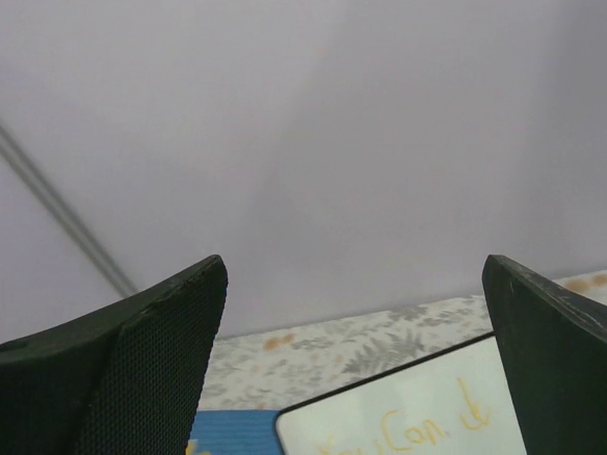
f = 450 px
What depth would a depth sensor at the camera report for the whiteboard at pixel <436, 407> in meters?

0.487 meters

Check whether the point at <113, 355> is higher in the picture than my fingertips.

no

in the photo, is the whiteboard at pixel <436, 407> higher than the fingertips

no

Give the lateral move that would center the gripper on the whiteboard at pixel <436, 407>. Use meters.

right by 0.085 meters

